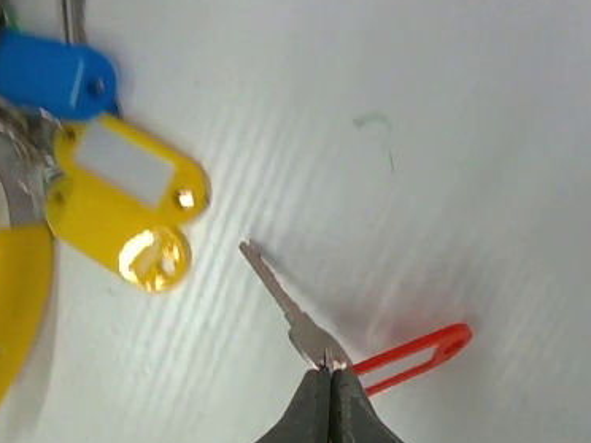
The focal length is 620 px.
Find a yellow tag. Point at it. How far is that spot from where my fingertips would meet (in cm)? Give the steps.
Where the fingertips would meet: pixel (332, 381), depth: about 14.9 cm
Yellow tag: pixel (126, 191), depth: about 18.6 cm
Ahead = object depth - fingertip depth = 18.6 - 14.9 = 3.7 cm
Right of the fingertips: about -6.2 cm
Down from the fingertips: about -5.3 cm
Total distance = sqrt(ahead^2 + right^2 + down^2) = sqrt(3.7^2 + (-6.2)^2 + (-5.3)^2) = 9.0 cm
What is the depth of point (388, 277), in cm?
18.2
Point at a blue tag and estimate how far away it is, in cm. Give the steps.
Pixel: (38, 72)
Edge pixels: (41, 106), (61, 41)
Size in pixels = sqrt((61 - 41)^2 + (106 - 41)^2) = 68 px
True size: about 1.9 cm
Depth = focal length * true size / size in pixels = 620 * 1.9 / 68 = 17.3 cm
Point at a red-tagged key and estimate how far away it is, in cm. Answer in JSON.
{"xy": [426, 353], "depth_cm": 18.3}
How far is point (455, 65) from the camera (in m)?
0.17
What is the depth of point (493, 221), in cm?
17.5
